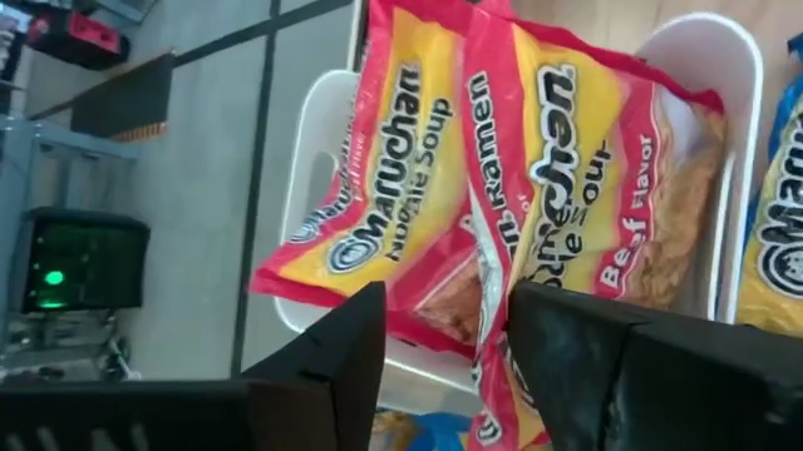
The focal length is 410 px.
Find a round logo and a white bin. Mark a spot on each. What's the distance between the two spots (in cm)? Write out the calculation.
Round logo: pixel (782, 257), depth ≈ 14.5 cm
White bin: pixel (700, 48), depth ≈ 13.1 cm
Difference across the image ≈ 8.0 cm
Depth difference = 14.5 - 13.1 = 1.4 cm
Distance = sqrt(difference across the image^2 + depth difference^2) = sqrt(8.0^2 + 1.4^2) = 8.1 cm
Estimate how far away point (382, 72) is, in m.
0.15
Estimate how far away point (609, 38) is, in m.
0.22
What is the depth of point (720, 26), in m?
0.12
